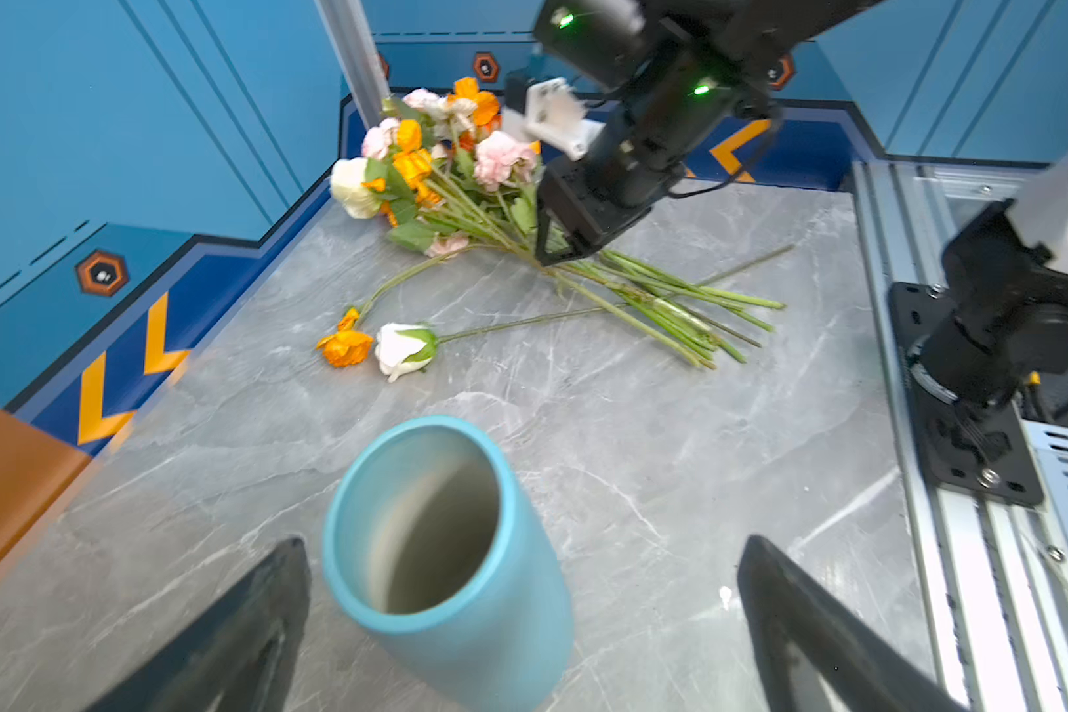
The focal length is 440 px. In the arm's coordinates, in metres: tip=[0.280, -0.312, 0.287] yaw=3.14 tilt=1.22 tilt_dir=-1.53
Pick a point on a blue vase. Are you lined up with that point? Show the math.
Blue vase: pixel (456, 609)
Where the gripper would land if lowered straight down: (567, 692)
Error right in the picture ≈ -0.027 m
Error up in the picture ≈ 0.004 m
Picture right, in the arm's axes = (cos(yaw), sin(yaw)) = (cos(3.14), sin(3.14)) = (-1.000, 0.002)
Picture up, in the arm's axes = (-sin(yaw), cos(yaw)) = (-0.002, -1.000)
Move = error right · picture right + error up · picture up = -0.027 · (-1.000, 0.002) + 0.004 · (-0.002, -1.000) = (0.027, -0.004) m
Target = tip + move = (0.280, -0.312) + (0.027, -0.004) = (0.307, -0.316) m
Distance to move = √(0.027² + (-0.004)²) = 0.027 m
Lined up (within 0.02 m)? 0.027 ≥ 0.02, so no
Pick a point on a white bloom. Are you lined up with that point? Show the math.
White bloom: pixel (403, 341)
Where the gripper would land if lowered straight down: (567, 692)
Error right in the picture ≈ -0.140 m
Error up in the picture ≈ 0.253 m
Picture right, in the arm's axes = (cos(yaw), sin(yaw)) = (cos(3.14), sin(3.14)) = (-1.000, 0.002)
Picture up, in the arm's axes = (-sin(yaw), cos(yaw)) = (-0.002, -1.000)
Move = error right · picture right + error up · picture up = -0.140 · (-1.000, 0.002) + 0.253 · (-0.002, -1.000) = (0.139, -0.253) m
Target = tip + move = (0.280, -0.312) + (0.139, -0.253) = (0.419, -0.565) m
Distance to move = √(0.139² + (-0.253)²) = 0.289 m
Lined up (within 0.02 m)? 0.289 ≥ 0.02, so no
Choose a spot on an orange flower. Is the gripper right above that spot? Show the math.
Orange flower: pixel (346, 346)
Where the gripper would land if lowered straight down: (567, 692)
Error right in the picture ≈ -0.209 m
Error up in the picture ≈ 0.267 m
Picture right, in the arm's axes = (cos(yaw), sin(yaw)) = (cos(3.14), sin(3.14)) = (-1.000, 0.002)
Picture up, in the arm's axes = (-sin(yaw), cos(yaw)) = (-0.002, -1.000)
Move = error right · picture right + error up · picture up = -0.209 · (-1.000, 0.002) + 0.267 · (-0.002, -1.000) = (0.208, -0.267) m
Target = tip + move = (0.280, -0.312) + (0.208, -0.267) = (0.488, -0.579) m
Distance to move = √(0.208² + (-0.267)²) = 0.338 m
Lined up (within 0.02 m)? 0.338 ≥ 0.02, so no
